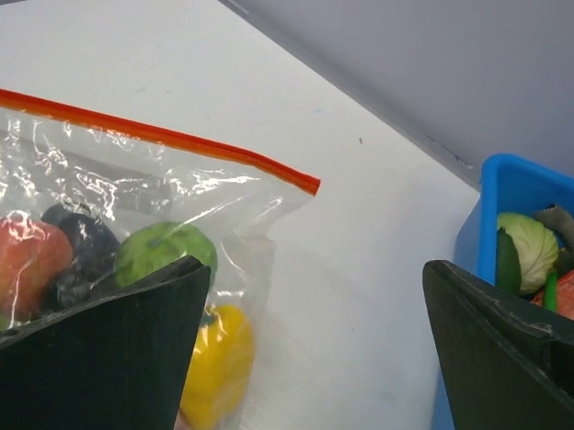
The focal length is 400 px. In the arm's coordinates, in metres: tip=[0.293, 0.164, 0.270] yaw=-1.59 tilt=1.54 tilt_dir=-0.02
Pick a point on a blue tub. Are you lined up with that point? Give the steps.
Blue tub: at (522, 187)
Spot straight below the gripper: (248, 417)
Gap right in the image ≈ 0.288 m
Gap up in the image ≈ 0.247 m
Image right, in the arm's axes = (cos(yaw), sin(yaw)) = (cos(-1.59), sin(-1.59)) = (-0.019, -1.000)
Image up, in the arm's axes = (-sin(yaw), cos(yaw)) = (1.000, -0.019)
Move = gap right · image right + gap up · image up = 0.288 · (-0.019, -1.000) + 0.247 · (1.000, -0.019) = (0.242, -0.293) m
New position = tip + move = (0.293, 0.164) + (0.242, -0.293) = (0.535, -0.129) m
Length of the move = √(0.242² + (-0.293)²) = 0.380 m
Lined up (within 0.02 m)? 0.380 ≥ 0.02, so no
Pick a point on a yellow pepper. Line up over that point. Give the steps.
Yellow pepper: at (224, 348)
Spot straight below the gripper: (248, 417)
Gap right in the image ≈ -0.030 m
Gap up in the image ≈ 0.028 m
Image right, in the arm's axes = (cos(yaw), sin(yaw)) = (cos(-1.59), sin(-1.59)) = (-0.019, -1.000)
Image up, in the arm's axes = (-sin(yaw), cos(yaw)) = (1.000, -0.019)
Move = gap right · image right + gap up · image up = -0.030 · (-0.019, -1.000) + 0.028 · (1.000, -0.019) = (0.029, 0.029) m
New position = tip + move = (0.293, 0.164) + (0.029, 0.029) = (0.322, 0.193) m
Length of the move = √(0.029² + 0.029²) = 0.041 m
Lined up to begin with (within 0.02 m)? 0.041 ≥ 0.02, so no
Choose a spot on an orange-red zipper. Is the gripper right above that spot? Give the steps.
Orange-red zipper: at (5, 98)
Spot straight below the gripper: (248, 417)
Gap right in the image ≈ -0.202 m
Gap up in the image ≈ 0.152 m
Image right, in the arm's axes = (cos(yaw), sin(yaw)) = (cos(-1.59), sin(-1.59)) = (-0.019, -1.000)
Image up, in the arm's axes = (-sin(yaw), cos(yaw)) = (1.000, -0.019)
Move = gap right · image right + gap up · image up = -0.202 · (-0.019, -1.000) + 0.152 · (1.000, -0.019) = (0.156, 0.199) m
New position = tip + move = (0.293, 0.164) + (0.156, 0.199) = (0.449, 0.363) m
Length of the move = √(0.156² + 0.199²) = 0.253 m
Lined up (within 0.02 m)? 0.253 ≥ 0.02, so no
